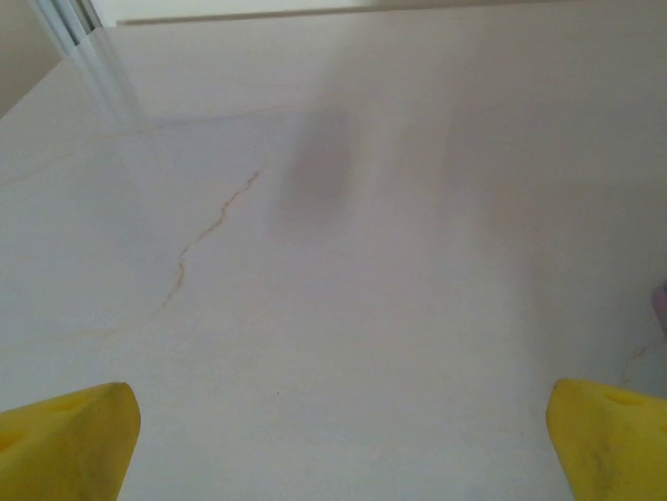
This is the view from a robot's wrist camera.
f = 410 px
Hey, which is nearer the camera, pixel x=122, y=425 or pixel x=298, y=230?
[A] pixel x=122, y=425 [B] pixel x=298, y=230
A
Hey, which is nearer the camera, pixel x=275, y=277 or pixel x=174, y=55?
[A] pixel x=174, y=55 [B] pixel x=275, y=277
B
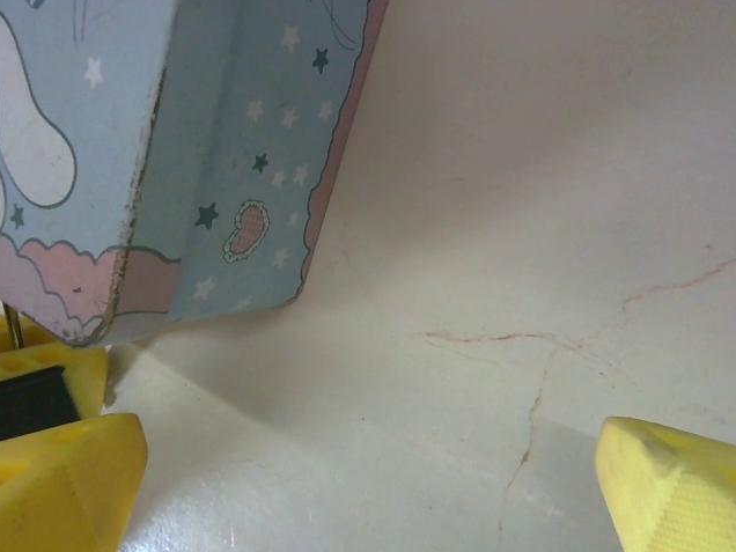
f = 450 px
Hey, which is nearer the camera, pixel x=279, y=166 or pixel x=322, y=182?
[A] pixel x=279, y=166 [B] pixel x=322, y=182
A
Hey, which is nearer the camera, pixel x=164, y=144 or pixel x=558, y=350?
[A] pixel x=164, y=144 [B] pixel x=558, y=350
A
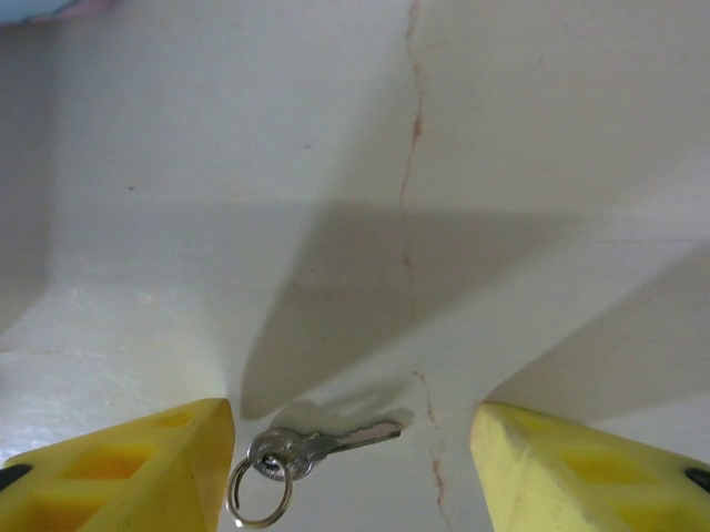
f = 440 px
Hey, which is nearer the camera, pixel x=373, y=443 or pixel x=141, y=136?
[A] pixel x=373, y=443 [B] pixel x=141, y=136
B
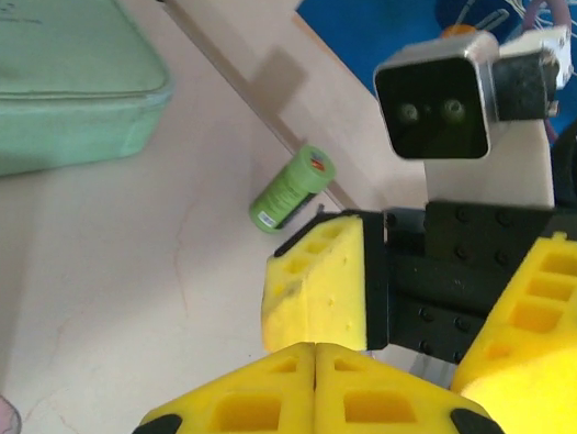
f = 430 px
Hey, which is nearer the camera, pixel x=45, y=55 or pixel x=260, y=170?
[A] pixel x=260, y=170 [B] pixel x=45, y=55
B
